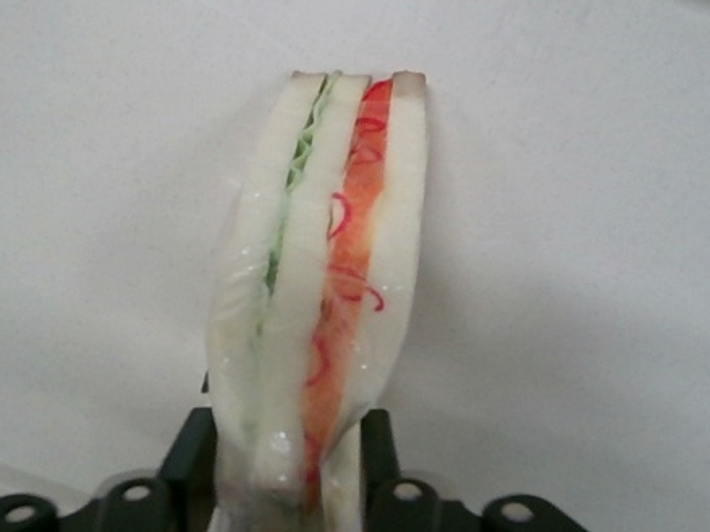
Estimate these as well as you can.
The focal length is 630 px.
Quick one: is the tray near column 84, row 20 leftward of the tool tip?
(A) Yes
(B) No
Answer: (A)
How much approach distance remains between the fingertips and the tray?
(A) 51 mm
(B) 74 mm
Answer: (B)
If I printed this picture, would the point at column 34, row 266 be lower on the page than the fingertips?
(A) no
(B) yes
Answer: (A)
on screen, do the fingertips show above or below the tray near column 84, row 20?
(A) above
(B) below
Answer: (B)
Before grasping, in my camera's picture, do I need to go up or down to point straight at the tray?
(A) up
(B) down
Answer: (A)
